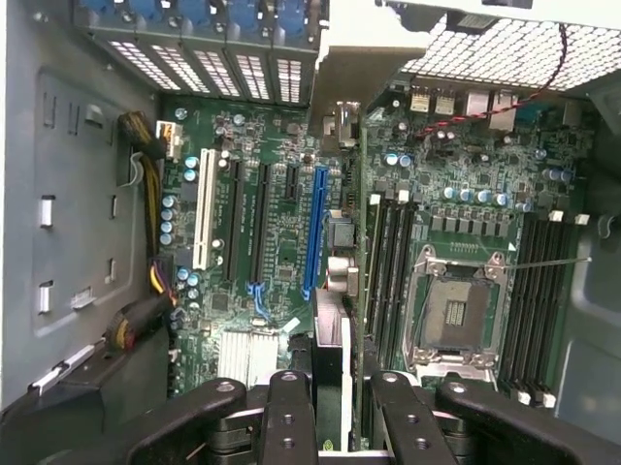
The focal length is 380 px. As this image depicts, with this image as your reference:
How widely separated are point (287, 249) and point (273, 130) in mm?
89

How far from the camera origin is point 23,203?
14.9cm

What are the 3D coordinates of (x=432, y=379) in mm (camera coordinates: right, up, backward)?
(96, -111, -297)

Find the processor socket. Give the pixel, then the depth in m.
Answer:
[456, 310], 0.297 m

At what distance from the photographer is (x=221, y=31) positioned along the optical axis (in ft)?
0.551

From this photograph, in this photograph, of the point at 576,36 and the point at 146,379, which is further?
the point at 146,379

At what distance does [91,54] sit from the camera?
184 millimetres

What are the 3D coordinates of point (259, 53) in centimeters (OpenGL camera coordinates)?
(-2.4, 8.7, -18.0)

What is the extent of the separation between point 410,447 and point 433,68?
220mm

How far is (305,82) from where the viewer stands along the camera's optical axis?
220 millimetres

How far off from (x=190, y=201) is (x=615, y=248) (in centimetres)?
30.7

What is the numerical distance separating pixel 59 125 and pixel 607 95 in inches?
11.71

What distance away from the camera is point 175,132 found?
25.6cm

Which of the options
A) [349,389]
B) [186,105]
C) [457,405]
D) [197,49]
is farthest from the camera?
[186,105]

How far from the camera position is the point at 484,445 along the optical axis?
99 millimetres

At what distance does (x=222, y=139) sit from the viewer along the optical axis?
278mm

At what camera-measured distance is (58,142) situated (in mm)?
167

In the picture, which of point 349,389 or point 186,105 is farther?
point 186,105

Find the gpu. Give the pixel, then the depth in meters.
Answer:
(332, 334), 0.127 meters
